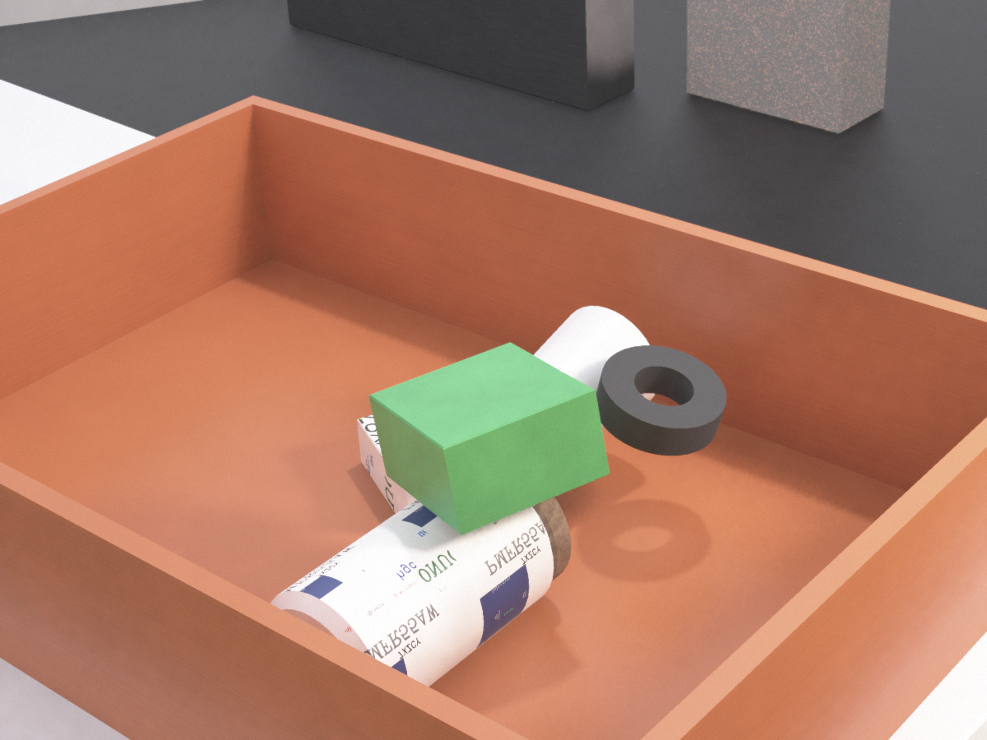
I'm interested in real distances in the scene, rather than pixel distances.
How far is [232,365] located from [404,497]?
8.92 inches

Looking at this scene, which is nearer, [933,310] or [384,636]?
[384,636]

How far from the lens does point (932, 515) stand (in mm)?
774

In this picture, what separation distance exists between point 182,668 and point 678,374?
31.4 cm

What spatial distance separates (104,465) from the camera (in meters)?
1.04

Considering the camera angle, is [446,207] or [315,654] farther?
[446,207]

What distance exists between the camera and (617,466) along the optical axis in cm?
101.4

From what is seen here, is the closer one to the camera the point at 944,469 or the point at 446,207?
the point at 944,469

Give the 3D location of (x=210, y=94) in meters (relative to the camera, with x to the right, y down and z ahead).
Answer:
(-0.561, -0.547, 3.539)

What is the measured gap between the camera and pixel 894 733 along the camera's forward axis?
817 mm

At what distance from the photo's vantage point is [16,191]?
1.40 metres

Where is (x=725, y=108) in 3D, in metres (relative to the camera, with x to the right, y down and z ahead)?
(0.433, -0.488, 3.339)

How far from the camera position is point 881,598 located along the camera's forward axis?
0.76m

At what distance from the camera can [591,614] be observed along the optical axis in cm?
89.9

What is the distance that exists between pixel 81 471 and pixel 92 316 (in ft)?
0.49

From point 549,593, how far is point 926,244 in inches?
80.07

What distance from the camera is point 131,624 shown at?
2.591ft

